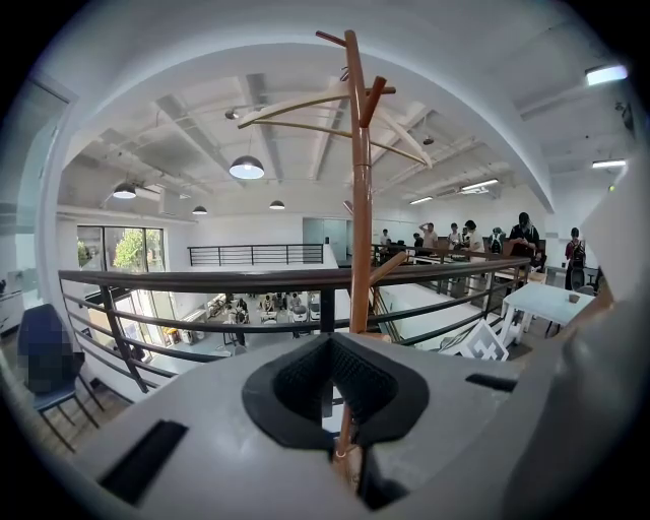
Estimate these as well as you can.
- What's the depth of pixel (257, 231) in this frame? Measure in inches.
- About 232 inches.
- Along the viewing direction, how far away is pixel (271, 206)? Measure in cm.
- About 520 centimetres.
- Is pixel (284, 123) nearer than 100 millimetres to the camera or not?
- No.
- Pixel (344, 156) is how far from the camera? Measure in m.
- About 4.30 metres.
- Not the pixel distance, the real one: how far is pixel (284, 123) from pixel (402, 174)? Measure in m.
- About 5.66 metres.
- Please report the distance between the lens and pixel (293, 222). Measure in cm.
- About 614 centimetres.
